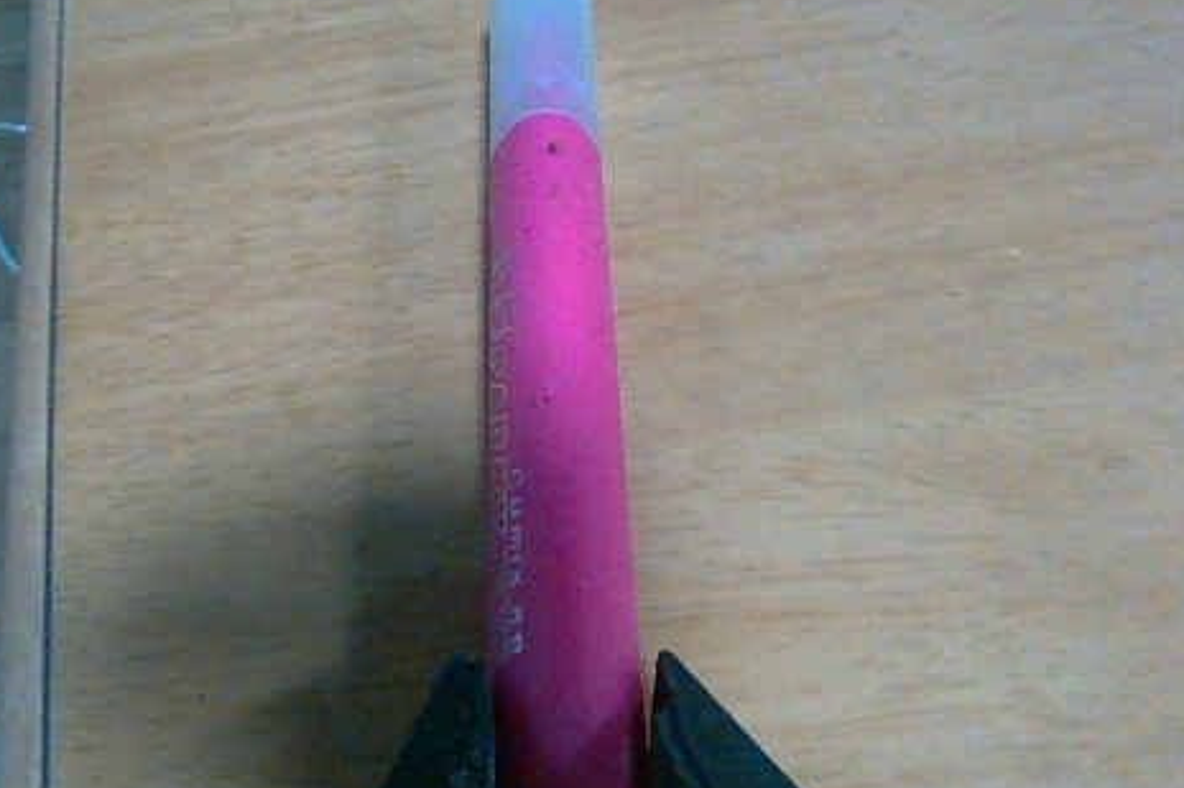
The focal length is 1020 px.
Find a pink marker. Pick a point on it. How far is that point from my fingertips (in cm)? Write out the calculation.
Where the fingertips would meet: at (555, 688), depth: about 10.2 cm
Pink marker: at (565, 649), depth: about 9.4 cm
Ahead = object depth - fingertip depth = 9.4 - 10.2 = -0.8 cm
Right of the fingertips: about 0.0 cm
Down from the fingertips: about -0.5 cm
Straight-line distance = sqrt(ahead^2 + right^2 + down^2) = sqrt((-0.8)^2 + 0.0^2 + (-0.5)^2) = 0.9 cm
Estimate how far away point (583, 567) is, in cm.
9.9
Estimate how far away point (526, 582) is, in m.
0.099
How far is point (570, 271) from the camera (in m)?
0.118
